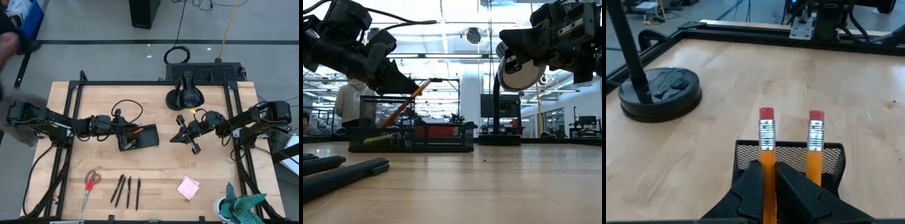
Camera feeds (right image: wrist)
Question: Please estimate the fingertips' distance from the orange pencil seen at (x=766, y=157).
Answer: 0.6 centimeters

